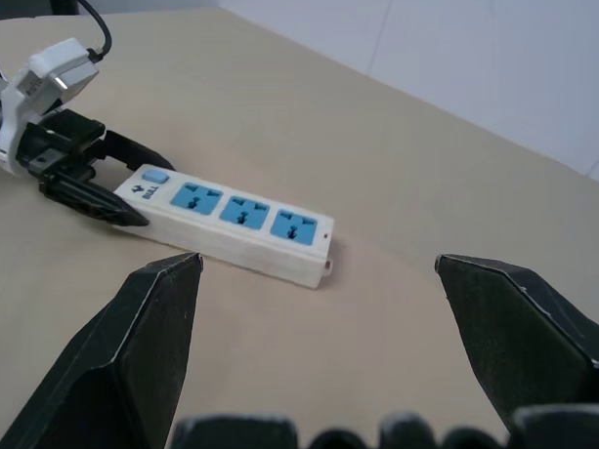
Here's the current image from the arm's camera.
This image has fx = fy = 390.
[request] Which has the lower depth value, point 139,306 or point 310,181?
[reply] point 139,306
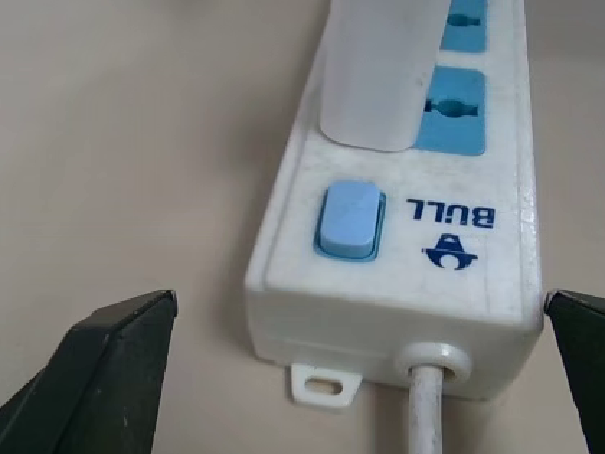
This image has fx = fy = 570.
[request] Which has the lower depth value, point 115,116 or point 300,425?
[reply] point 300,425
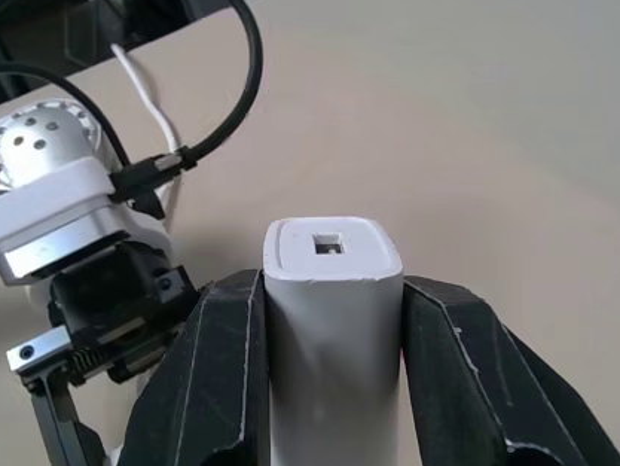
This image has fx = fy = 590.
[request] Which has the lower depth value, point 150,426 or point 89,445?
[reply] point 150,426
